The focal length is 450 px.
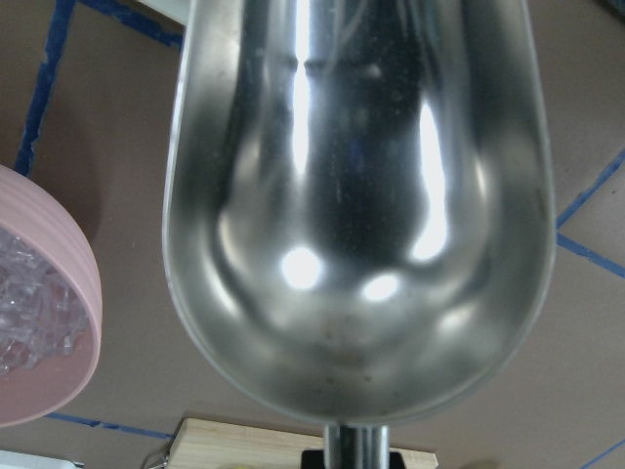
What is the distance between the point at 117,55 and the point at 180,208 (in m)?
0.199

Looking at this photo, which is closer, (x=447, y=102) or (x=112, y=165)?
(x=447, y=102)

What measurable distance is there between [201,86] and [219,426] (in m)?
0.450

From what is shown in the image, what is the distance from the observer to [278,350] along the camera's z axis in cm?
9.5

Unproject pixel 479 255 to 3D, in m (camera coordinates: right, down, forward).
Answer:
(0.044, 0.006, 0.118)

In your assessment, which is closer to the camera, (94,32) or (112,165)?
(94,32)

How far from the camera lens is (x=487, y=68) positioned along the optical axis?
14.5 centimetres

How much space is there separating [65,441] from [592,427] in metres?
0.671

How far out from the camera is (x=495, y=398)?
543mm

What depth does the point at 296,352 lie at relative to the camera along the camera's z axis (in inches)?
3.69

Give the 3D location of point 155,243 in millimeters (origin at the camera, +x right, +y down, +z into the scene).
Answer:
(-123, 9, 353)

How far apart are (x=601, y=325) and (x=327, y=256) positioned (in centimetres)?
50.3

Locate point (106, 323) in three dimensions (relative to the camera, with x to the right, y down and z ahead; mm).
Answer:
(-181, 80, 395)

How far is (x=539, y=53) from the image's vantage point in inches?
11.90

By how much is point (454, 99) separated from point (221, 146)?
0.223ft

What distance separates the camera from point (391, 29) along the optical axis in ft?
0.411

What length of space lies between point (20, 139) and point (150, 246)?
11.3cm

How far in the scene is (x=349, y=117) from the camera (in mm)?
118

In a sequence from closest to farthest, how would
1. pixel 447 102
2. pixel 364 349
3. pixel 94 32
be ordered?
pixel 364 349
pixel 447 102
pixel 94 32

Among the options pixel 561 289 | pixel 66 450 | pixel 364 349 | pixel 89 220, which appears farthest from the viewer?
pixel 66 450

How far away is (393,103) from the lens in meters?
0.122

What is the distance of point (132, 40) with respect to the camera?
26.7 centimetres

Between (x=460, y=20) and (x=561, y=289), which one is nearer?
(x=460, y=20)
